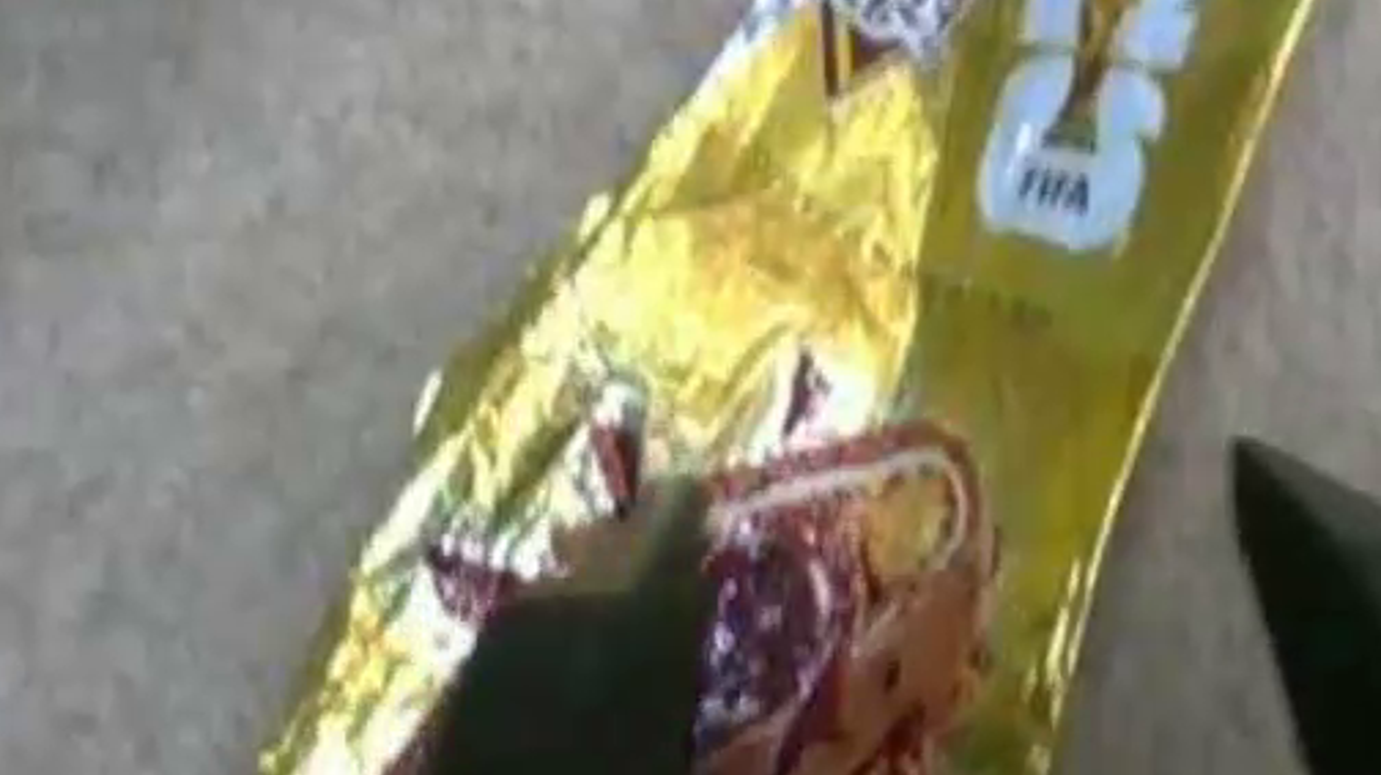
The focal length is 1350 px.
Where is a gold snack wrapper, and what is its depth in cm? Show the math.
Location: (886, 291)
Endpoints: (425, 399), (1085, 609)
Size in the image = √((1085 − 425)² + (609 − 399)²) = 693 px
Physical size ≈ 6.6 cm
Distance from the camera = focal length × physical size / size in the image = 1350 × 6.6 / 693 = 12.9 cm
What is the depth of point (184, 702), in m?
0.134
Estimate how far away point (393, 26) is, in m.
0.156
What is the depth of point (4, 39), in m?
0.155
